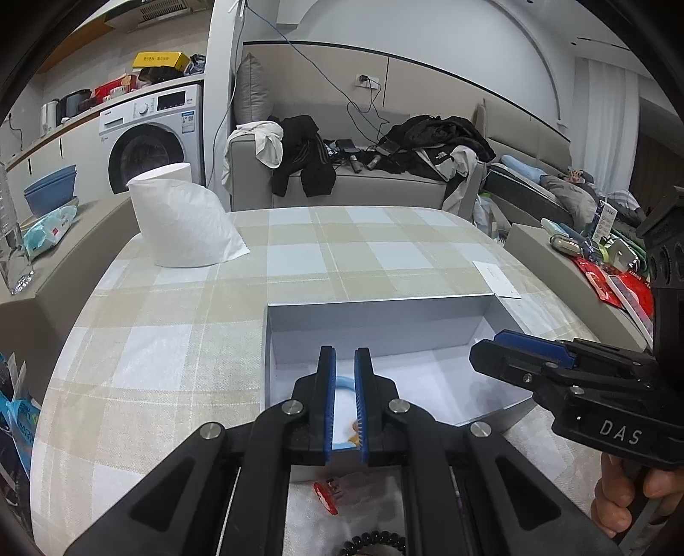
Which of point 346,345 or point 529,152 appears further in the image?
point 529,152

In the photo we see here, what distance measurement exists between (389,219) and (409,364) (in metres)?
0.32

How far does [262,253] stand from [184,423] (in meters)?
0.24

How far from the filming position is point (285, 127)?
1.12m

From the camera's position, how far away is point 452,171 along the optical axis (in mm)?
1220

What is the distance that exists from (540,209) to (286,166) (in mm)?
1626

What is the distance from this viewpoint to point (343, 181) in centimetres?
110.0

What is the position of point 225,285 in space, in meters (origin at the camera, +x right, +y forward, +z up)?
(-0.130, 0.274, 0.007)

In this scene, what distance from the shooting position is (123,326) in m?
0.20

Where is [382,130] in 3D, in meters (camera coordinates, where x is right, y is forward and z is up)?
(0.256, 1.424, 1.018)

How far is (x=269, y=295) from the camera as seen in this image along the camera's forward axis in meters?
0.27

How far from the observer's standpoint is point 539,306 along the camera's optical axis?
29.6cm

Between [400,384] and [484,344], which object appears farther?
[400,384]

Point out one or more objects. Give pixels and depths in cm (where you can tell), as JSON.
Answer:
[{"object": "red clip", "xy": [325, 496], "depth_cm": 10.9}, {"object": "black coil tie", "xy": [373, 539]}, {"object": "paper roll", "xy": [179, 218], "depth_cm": 26.7}, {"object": "open silver box", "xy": [376, 316], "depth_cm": 18.4}]

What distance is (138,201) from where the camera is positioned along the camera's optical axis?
0.24 meters

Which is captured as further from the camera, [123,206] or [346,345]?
[123,206]

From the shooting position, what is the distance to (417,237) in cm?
41.6

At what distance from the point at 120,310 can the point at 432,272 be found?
390mm
